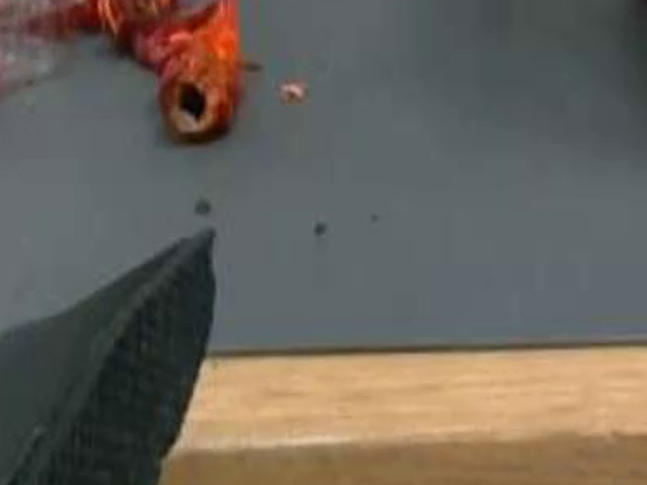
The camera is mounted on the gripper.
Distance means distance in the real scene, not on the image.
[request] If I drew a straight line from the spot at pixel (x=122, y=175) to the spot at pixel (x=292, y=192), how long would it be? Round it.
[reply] Roughly 7cm in a straight line.
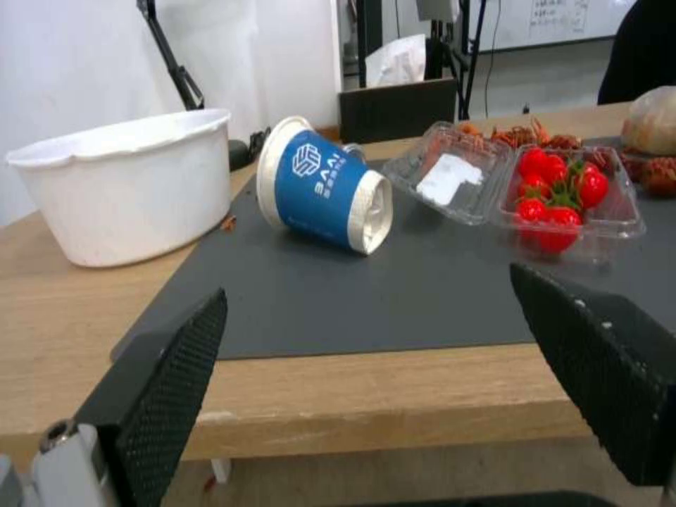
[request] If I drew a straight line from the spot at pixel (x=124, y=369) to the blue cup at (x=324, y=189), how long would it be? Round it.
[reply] Roughly 24cm in a straight line.
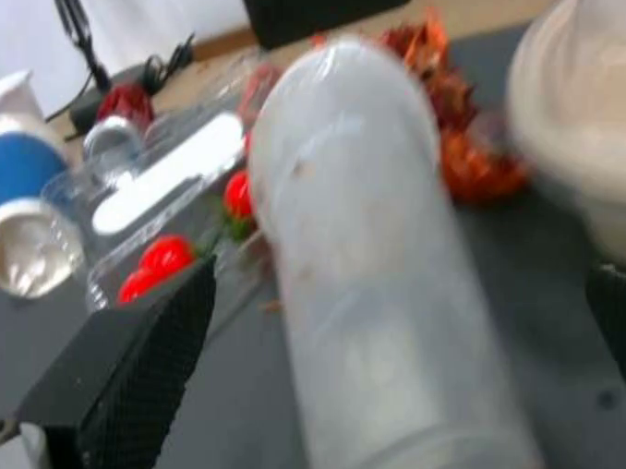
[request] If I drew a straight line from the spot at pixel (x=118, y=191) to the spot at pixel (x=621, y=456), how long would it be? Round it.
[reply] Roughly 36cm in a straight line.
